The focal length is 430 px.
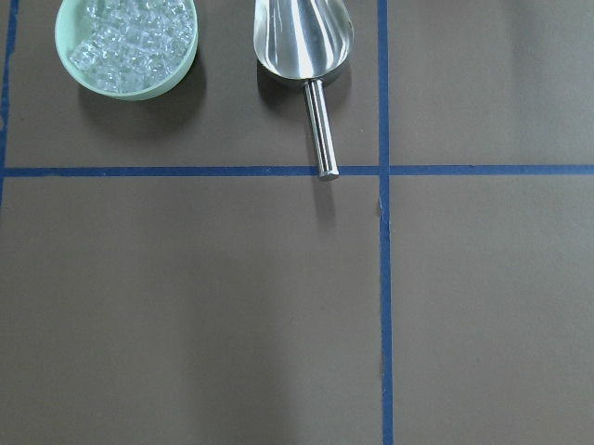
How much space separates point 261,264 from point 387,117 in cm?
19.8

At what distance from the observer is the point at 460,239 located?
16.72 inches

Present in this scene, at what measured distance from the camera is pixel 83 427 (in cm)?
41.9

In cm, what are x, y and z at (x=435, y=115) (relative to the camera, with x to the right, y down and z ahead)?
(14.0, -10.8, 43.8)

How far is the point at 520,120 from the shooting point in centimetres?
43.4

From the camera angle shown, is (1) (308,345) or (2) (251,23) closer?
(1) (308,345)

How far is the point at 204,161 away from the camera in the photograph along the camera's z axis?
0.442 metres

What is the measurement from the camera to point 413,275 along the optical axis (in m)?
0.423

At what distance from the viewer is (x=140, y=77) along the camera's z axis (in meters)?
0.415

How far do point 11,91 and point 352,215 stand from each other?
386mm

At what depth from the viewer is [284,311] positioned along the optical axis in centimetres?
42.4

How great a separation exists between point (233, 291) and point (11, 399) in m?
0.245

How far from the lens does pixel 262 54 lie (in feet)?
1.351

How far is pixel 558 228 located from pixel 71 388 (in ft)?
1.659

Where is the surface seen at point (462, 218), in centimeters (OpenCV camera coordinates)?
(16.3, -0.3, 42.7)

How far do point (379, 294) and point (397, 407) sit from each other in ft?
0.355

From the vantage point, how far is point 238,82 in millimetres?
449

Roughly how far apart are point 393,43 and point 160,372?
0.409m

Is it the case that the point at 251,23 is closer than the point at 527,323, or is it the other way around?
the point at 527,323

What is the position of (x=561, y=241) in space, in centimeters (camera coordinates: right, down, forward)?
(25.8, 2.0, 42.1)

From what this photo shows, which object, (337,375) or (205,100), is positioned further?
(205,100)
